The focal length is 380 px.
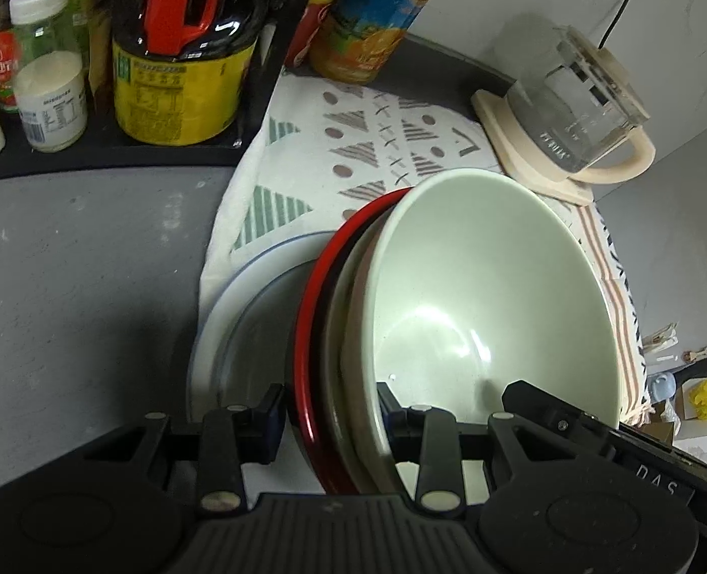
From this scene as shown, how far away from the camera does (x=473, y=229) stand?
0.17 m

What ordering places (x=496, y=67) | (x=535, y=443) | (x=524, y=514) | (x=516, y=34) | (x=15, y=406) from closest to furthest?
1. (x=524, y=514)
2. (x=535, y=443)
3. (x=15, y=406)
4. (x=516, y=34)
5. (x=496, y=67)

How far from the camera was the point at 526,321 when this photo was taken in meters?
0.19

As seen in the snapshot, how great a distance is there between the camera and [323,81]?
0.34m

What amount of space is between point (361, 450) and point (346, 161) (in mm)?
269

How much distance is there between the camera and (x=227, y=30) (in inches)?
6.75

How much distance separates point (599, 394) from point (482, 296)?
0.08 meters

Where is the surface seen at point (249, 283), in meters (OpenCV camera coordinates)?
(-0.058, -0.002, 0.203)

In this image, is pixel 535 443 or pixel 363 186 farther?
pixel 363 186

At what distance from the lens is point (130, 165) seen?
23.1cm

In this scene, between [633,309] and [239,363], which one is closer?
[239,363]

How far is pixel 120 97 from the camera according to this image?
18.8 centimetres

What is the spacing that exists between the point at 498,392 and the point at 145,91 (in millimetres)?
269

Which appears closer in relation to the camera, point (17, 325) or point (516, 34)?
point (17, 325)

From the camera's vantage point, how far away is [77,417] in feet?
0.55

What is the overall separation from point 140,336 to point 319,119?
0.24m

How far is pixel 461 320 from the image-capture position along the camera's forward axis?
192 mm

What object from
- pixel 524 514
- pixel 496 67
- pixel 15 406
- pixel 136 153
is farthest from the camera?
pixel 496 67

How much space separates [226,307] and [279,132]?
6.92 inches

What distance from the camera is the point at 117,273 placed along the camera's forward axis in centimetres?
20.8

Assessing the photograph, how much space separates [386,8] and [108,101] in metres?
0.25

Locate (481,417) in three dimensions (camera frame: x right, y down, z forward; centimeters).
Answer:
(6.9, 6.9, 18.4)

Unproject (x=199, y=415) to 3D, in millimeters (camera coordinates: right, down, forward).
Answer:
(-75, 63, 166)
